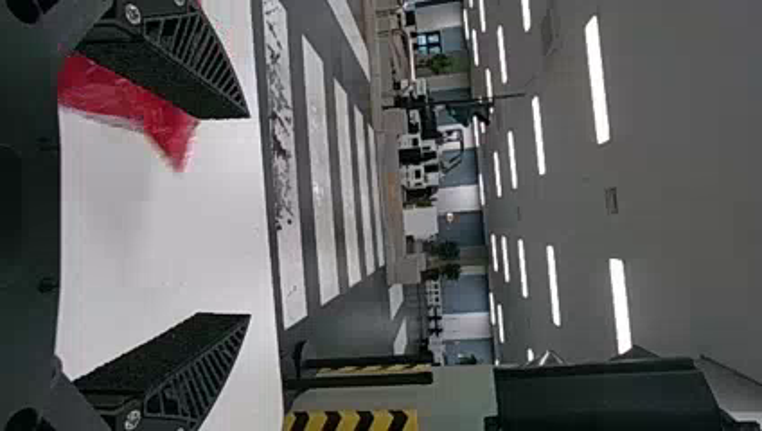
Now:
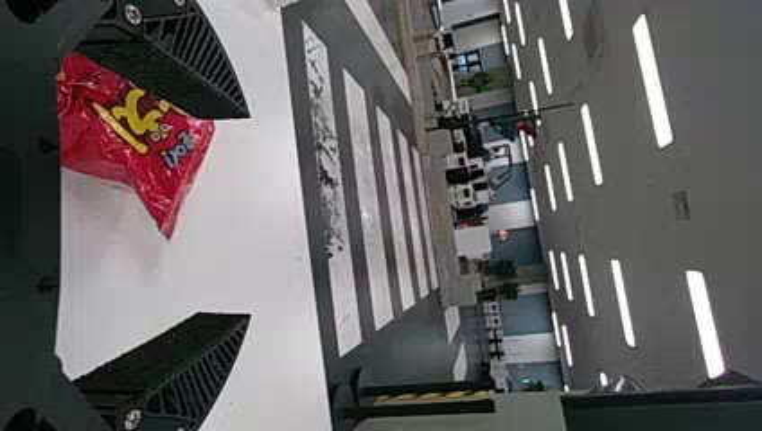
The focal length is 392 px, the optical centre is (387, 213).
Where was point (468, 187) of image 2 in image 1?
[419, 168]
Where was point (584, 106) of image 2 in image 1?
[536, 98]
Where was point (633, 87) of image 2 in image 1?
[580, 84]
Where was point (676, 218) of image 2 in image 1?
[606, 210]
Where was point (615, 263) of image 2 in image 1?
[550, 248]
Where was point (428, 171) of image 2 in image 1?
[382, 149]
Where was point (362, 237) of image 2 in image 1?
[312, 212]
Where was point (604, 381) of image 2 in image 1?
[531, 357]
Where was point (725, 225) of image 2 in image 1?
[645, 219]
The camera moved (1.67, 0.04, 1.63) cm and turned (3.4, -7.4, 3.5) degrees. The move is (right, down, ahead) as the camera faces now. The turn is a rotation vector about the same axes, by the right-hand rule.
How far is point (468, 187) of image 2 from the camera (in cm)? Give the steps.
Match in image 1: (419, 168)
Lens distortion: small
With the camera's turn undone = (419, 168) rotated by (-3.4, 7.4, -3.5) degrees = (468, 187)
Shift in x = 468 − 468 = 0 px, too small to triangulate
Depth ≈ 900.7 cm
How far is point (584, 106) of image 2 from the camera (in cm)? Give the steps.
Match in image 1: (536, 98)
Lens distortion: small
With the camera's turn undone = (536, 98) rotated by (-3.4, 7.4, -3.5) degrees = (587, 106)
Shift in x = 587 − 584 = 3 px, too small to triangulate
Depth ≈ 587.1 cm
